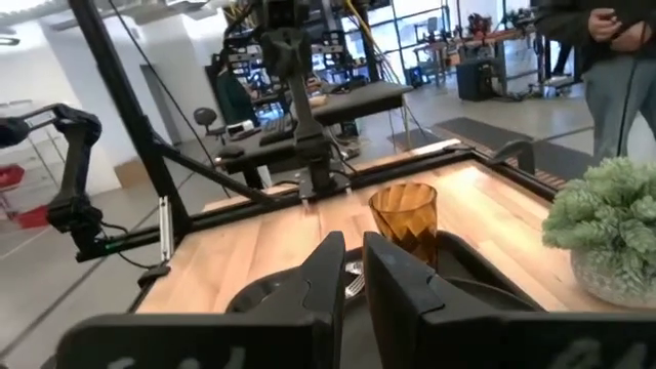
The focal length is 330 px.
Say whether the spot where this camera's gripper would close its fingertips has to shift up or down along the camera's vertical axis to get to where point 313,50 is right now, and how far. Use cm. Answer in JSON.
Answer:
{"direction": "up", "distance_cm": 23.6}

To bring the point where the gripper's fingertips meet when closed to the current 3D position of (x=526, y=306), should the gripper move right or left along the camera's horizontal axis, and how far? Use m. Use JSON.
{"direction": "right", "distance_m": 0.191}

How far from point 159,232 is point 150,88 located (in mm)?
5312

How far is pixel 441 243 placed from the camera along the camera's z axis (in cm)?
51.2

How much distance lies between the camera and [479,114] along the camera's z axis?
447.8 cm

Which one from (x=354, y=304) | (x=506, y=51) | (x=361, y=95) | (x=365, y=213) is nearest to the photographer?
(x=354, y=304)

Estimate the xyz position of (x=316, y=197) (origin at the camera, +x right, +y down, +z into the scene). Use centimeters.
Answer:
(-2.3, 2.5, 82.2)

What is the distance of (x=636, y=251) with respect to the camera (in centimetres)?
28.5

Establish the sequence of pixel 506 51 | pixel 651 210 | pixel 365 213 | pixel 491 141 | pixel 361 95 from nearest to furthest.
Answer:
pixel 651 210
pixel 365 213
pixel 361 95
pixel 491 141
pixel 506 51

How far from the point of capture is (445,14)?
523.2 cm

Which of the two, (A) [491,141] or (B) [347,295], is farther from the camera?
(A) [491,141]

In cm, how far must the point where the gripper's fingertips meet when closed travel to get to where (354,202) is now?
66.3

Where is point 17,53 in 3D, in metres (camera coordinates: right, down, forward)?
(-4.145, -1.799, 4.449)

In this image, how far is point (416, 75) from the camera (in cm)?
556.0

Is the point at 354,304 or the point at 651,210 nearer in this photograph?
the point at 651,210

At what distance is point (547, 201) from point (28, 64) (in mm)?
6175

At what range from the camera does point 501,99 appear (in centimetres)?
494.9

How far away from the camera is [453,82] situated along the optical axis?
5564 mm

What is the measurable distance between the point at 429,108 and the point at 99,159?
17.159 ft

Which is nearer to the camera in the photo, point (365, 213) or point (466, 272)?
point (466, 272)

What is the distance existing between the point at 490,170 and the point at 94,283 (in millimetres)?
3173

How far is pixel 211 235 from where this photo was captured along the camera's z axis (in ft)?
2.612

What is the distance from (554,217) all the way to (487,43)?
560.6 centimetres

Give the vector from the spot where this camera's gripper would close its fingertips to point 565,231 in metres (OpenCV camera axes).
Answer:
(0.237, 0.027, 0.231)

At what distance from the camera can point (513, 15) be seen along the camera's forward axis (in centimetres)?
474.0

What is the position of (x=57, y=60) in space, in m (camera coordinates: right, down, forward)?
(-3.726, -1.758, 4.582)

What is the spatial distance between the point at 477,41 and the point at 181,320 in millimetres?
5989
